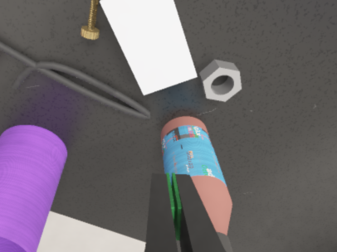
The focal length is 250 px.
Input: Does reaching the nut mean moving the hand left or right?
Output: right
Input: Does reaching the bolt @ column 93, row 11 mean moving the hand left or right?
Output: left
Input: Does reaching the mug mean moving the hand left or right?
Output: left
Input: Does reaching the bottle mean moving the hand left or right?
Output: right
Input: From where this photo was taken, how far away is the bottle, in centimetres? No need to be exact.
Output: roughly 21 centimetres
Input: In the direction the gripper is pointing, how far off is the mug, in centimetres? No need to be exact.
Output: roughly 7 centimetres
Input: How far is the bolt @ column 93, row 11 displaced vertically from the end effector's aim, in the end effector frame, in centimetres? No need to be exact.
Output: 8 centimetres up
